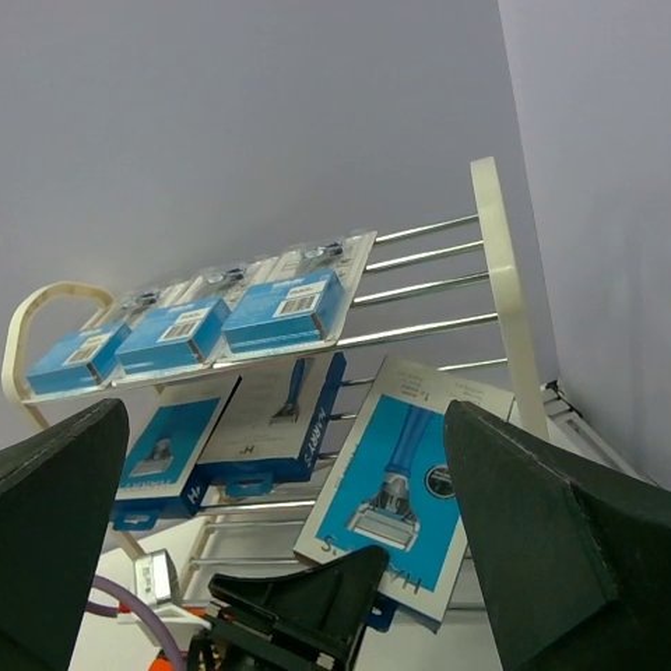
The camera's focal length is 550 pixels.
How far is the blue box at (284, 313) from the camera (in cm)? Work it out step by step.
Actual span ≈ 9.1 cm
Edges: (224, 326), (341, 301)
Apparent span = √((341 − 224)² + (326 − 301)²) = 120 px
Depth = focal length × actual span / apparent span = 550 × 9.1 / 120 = 41.7 cm
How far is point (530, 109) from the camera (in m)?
0.594
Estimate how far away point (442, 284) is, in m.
0.416
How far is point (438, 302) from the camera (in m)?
0.732
